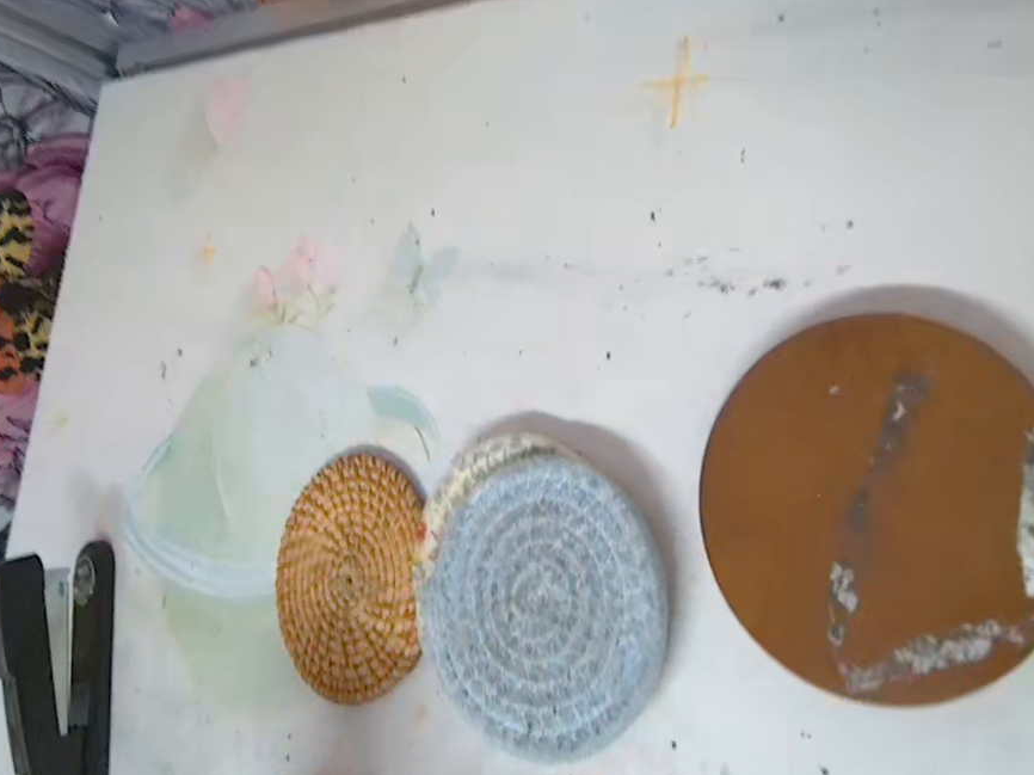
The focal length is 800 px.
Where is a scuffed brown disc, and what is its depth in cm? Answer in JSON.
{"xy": [887, 468], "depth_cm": 24.1}
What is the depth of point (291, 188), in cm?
46.7
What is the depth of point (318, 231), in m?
0.445
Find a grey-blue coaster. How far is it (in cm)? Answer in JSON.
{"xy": [546, 588], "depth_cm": 30.6}
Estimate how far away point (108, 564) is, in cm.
52.0
